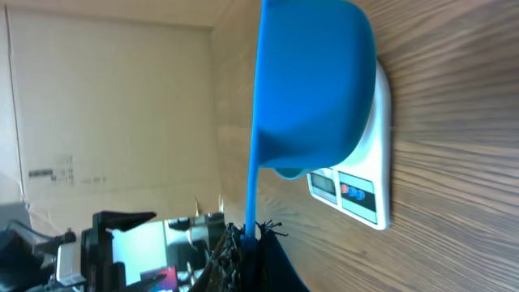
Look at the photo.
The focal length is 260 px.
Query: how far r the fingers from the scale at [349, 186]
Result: 11.0 in
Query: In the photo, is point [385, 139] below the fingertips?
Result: no
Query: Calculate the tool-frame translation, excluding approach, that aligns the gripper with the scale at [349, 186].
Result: right: 4.7 in, then down: 4.8 in
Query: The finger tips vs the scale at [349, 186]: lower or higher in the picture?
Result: lower
